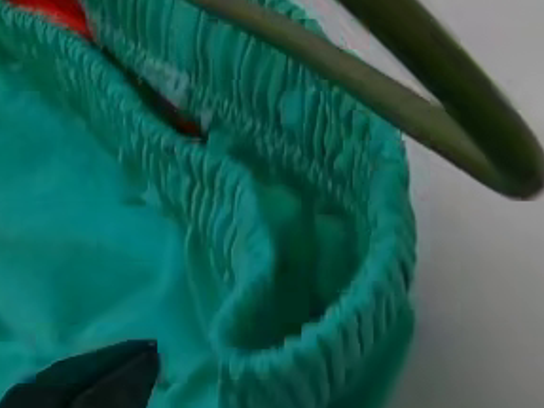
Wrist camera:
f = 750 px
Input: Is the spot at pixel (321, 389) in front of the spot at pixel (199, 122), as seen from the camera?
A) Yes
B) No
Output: A) Yes
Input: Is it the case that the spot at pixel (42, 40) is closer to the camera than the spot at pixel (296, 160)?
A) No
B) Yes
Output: A) No
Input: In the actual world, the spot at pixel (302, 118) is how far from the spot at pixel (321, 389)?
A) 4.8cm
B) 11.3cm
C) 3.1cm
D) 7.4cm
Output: A) 4.8cm
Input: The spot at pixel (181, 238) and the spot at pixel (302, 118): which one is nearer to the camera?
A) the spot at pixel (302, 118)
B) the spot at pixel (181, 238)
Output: A) the spot at pixel (302, 118)
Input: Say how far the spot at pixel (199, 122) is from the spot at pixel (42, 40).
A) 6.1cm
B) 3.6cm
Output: A) 6.1cm
